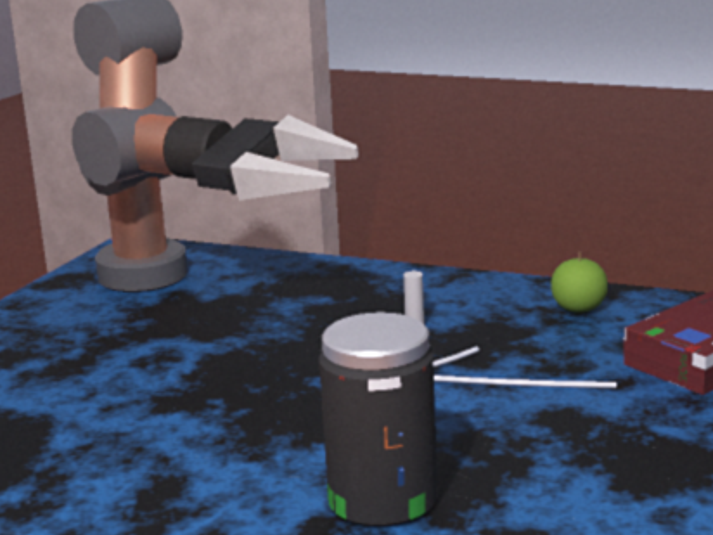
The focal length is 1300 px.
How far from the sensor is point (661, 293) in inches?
57.40

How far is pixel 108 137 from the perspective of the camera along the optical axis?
54.73 inches

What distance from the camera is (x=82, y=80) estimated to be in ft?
9.549

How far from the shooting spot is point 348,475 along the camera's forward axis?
39.85 inches

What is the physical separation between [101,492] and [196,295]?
44.7 centimetres

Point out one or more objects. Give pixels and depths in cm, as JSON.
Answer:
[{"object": "box", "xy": [712, 338], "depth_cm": 123.3}, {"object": "jar", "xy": [379, 418], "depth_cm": 98.6}]

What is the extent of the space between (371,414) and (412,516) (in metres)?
0.099

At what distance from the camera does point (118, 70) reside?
1.429m

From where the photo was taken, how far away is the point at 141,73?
4.702 ft

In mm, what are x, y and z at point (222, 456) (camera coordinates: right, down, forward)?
(-117, 165, 1152)

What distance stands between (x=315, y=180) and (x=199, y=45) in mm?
1549

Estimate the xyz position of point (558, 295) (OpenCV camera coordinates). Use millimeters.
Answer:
(219, 30, 1401)

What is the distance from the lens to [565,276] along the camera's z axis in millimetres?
1393

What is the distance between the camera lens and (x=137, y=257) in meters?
1.545

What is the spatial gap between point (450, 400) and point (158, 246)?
0.480 metres
